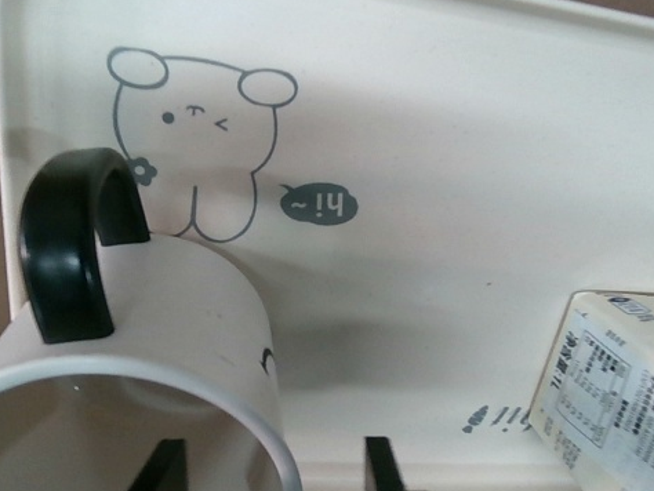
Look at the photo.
Measured from the gripper's fingertips, which is farther: the cup at [137, 344] or the black handle at [82, 192]?
Answer:
the black handle
In this wrist camera shot, should the tray at [425, 155] be moved to the right or to the left to line up with the gripper?
Answer:
left
vertically in the picture, does the cup at [137, 344] go down or up to reach the tray at [425, 155]?
Answer:
up
